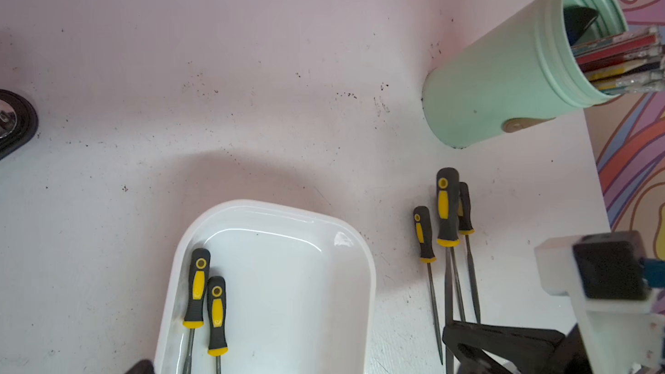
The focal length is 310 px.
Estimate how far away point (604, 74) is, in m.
0.25
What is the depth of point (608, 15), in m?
0.29
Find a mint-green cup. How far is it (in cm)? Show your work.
Location: (516, 75)
Edge pixels: (497, 27), (559, 114)
Size in the image = sqrt((559 - 497)^2 + (114 - 27)^2) = 107 px
Real size ≈ 9.9 cm
Depth = focal length * real size / size in the image = 310 * 9.9 / 107 = 28.7 cm
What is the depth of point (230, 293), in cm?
28.1
